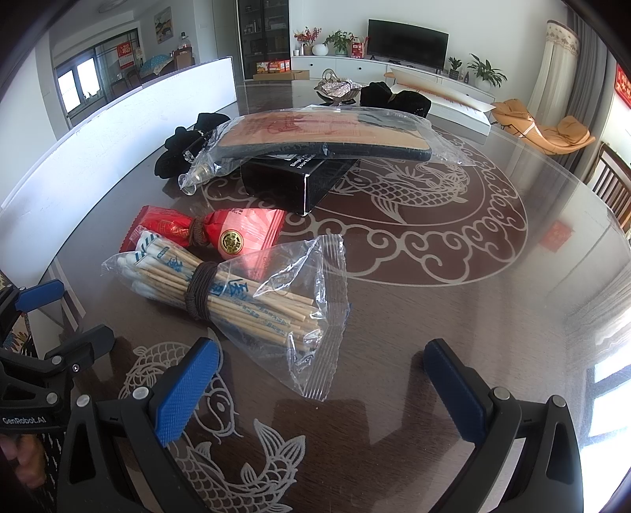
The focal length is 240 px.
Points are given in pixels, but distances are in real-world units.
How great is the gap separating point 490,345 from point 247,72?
3.762 meters

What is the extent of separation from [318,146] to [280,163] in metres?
0.028

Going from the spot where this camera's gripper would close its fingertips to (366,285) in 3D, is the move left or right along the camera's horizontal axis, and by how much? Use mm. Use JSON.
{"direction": "right", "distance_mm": 26}

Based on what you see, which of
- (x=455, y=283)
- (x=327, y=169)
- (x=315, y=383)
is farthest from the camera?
(x=327, y=169)

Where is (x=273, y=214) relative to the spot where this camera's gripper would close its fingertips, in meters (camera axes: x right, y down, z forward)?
(-0.029, -0.072, 0.014)

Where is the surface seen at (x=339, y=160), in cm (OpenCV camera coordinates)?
(1.7, -8.8, 17.8)

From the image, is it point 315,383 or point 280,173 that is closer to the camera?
point 315,383

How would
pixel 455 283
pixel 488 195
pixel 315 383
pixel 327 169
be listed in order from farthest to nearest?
pixel 488 195
pixel 327 169
pixel 455 283
pixel 315 383

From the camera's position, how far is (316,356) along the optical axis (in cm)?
10.8

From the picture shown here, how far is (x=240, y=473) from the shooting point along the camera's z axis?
80 millimetres

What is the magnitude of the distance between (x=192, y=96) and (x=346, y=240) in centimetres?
36.9

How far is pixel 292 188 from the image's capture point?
155mm

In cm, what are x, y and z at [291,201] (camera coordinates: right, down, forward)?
(-1.9, -4.9, 16.5)

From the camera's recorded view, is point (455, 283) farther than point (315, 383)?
Yes

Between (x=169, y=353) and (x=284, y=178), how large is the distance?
0.429 ft

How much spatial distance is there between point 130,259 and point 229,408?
9.6 cm

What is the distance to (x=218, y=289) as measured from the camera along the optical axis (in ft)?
0.345

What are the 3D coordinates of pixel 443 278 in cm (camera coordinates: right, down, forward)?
(7.9, 0.4, 14.1)

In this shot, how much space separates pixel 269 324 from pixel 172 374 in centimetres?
4.6

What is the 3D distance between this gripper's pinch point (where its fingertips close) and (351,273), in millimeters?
43

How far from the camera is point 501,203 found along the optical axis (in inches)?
7.58

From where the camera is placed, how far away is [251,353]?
0.348 ft

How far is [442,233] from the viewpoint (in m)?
0.163

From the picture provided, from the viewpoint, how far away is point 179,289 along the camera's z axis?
10.7cm

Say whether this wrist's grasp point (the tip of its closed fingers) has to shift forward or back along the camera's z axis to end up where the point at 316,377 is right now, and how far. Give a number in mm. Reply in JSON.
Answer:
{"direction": "back", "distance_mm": 23}

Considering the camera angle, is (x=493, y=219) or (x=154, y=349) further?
(x=493, y=219)

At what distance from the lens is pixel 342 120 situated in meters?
0.170
